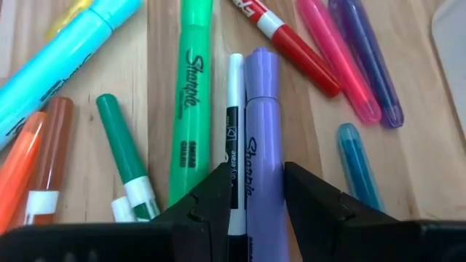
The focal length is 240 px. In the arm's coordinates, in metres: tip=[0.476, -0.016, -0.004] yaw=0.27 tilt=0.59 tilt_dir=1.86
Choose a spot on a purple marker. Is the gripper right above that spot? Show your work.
Purple marker: pixel (266, 212)
Spot straight below the gripper: (260, 171)
Offset right in the image ≈ 0.001 m
Offset up in the image ≈ -0.016 m
Image right, in the arm's axes = (cos(yaw), sin(yaw)) = (cos(0.27), sin(0.27)) = (0.964, 0.267)
Image up, in the arm's axes = (-sin(yaw), cos(yaw)) = (-0.267, 0.964)
Move = offset right · image right + offset up · image up = 0.001 · (0.964, 0.267) + (-0.016) · (-0.267, 0.964) = (0.005, -0.015) m
Goal = tip + move = (0.476, -0.016) + (0.005, -0.015) = (0.481, -0.031) m
Length of the move = √(0.005² + (-0.015)²) = 0.016 m
Lined up (within 0.02 m)? 0.016 < 0.02, so yes
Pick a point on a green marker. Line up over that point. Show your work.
Green marker: pixel (129, 164)
Spot straight below the gripper: (260, 171)
Offset right in the image ≈ -0.056 m
Offset up in the image ≈ 0.002 m
Image right, in the arm's axes = (cos(yaw), sin(yaw)) = (cos(0.27), sin(0.27)) = (0.964, 0.267)
Image up, in the arm's axes = (-sin(yaw), cos(yaw)) = (-0.267, 0.964)
Move = offset right · image right + offset up · image up = -0.056 · (0.964, 0.267) + 0.002 · (-0.267, 0.964) = (-0.055, -0.013) m
Goal = tip + move = (0.476, -0.016) + (-0.055, -0.013) = (0.421, -0.029) m
Length of the move = √((-0.055)² + (-0.013)²) = 0.057 m
Lined up to begin with (within 0.02 m)? 0.057 ≥ 0.02, so no
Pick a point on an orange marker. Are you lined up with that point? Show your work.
Orange marker: pixel (17, 169)
Spot straight below the gripper: (260, 171)
Offset right in the image ≈ -0.108 m
Offset up in the image ≈ 0.001 m
Image right, in the arm's axes = (cos(yaw), sin(yaw)) = (cos(0.27), sin(0.27)) = (0.964, 0.267)
Image up, in the arm's axes = (-sin(yaw), cos(yaw)) = (-0.267, 0.964)
Move = offset right · image right + offset up · image up = -0.108 · (0.964, 0.267) + 0.001 · (-0.267, 0.964) = (-0.104, -0.028) m
Goal = tip + move = (0.476, -0.016) + (-0.104, -0.028) = (0.372, -0.044) m
Length of the move = √((-0.104)² + (-0.028)²) = 0.108 m
Lined up (within 0.02 m)? 0.108 ≥ 0.02, so no
